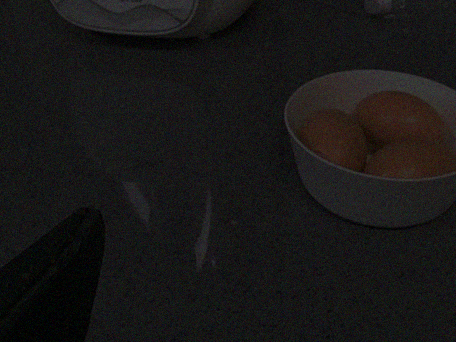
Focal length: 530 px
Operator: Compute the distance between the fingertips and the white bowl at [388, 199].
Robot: Looks like 17.7 cm.
